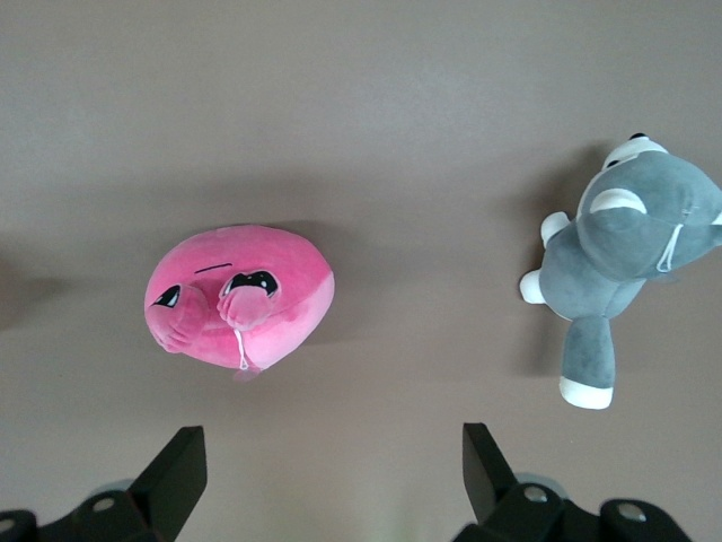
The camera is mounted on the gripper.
Range to point (104, 366)? -> 21.9 inches.
What's the depth to point (561, 456)? -> 23.8 inches.
Depth-wise, which is further back, point (696, 297) or point (304, 80)? -> Point (696, 297).
Find the depth of point (371, 201). -> 19.7 inches.
How far into the scene is point (179, 35), counting from the camera? -> 17.6 inches.
